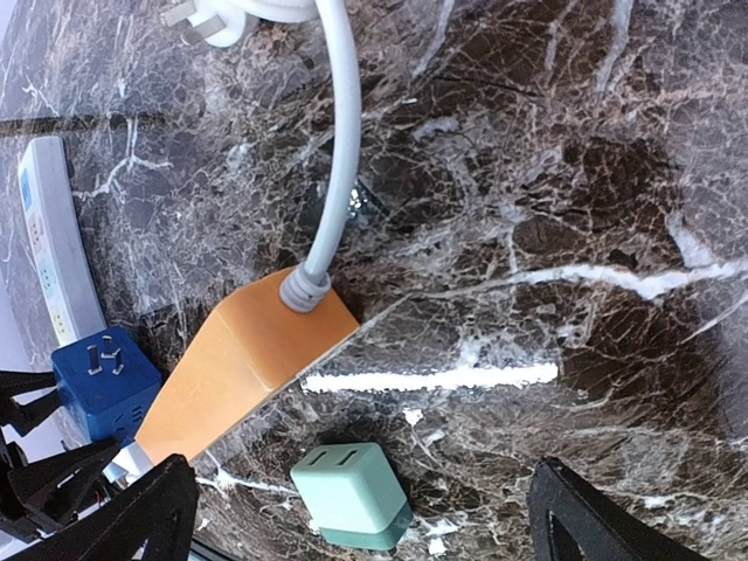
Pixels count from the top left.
Q1. In the camera view, does sliding the cube at <352, 493> toward the white power strip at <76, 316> mean moving it left or right?
A1. left

Q2. To come at the white power strip from its side facing the gripper, should you approach it from its right or left, in the camera's view?
A2. right

Q3. Looking from the camera, on which side of the dark blue plug would you find the cube at <352, 493>, left or right?
A3. right

Q4. Suppose a depth-based mist overlay is applied to the picture. Which of the dark blue plug or the cube at <352, 493> would be hidden less by the mist?
A4. the cube

Q5. Reading the picture as a north-up map, is the cube at <352, 493> further north than the white power strip?
A5. no

